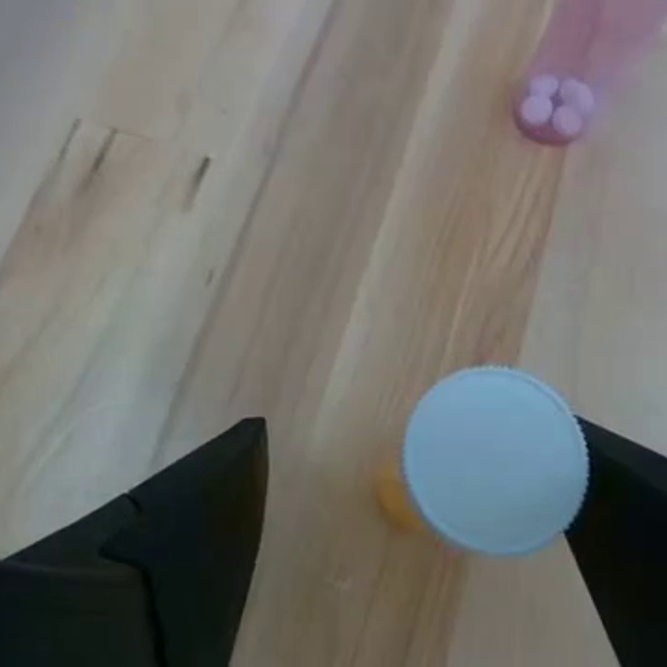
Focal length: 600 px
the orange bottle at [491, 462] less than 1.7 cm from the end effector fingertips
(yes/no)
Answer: No.
